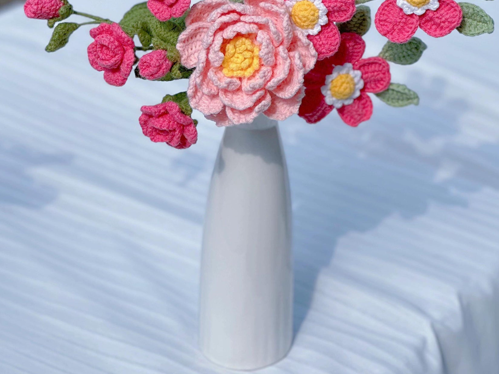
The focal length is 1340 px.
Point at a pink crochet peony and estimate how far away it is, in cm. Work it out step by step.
Location: (244, 58)
Edges: (197, 3), (292, 114)
Apparent size = sqrt((292 - 197)^2 + (114 - 3)^2) = 146 px
True size ≈ 10.4 cm
Distance from the camera = focal length * true size / apparent size = 1340 * 10.4 / 146 = 95.5 cm
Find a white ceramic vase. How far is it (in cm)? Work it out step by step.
Location: (247, 252)
Edges: (244, 368), (260, 114)
Apparent size = sqrt((260 - 244)^2 + (368 - 114)^2) = 255 px
True size ≈ 20.4 cm
Distance from the camera = focal length * true size / apparent size = 1340 * 20.4 / 255 = 107.2 cm
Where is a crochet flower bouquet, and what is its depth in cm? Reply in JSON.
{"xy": [276, 11], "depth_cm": 95.0}
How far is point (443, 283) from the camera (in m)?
1.23
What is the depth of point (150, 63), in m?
0.95
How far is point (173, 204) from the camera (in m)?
1.34
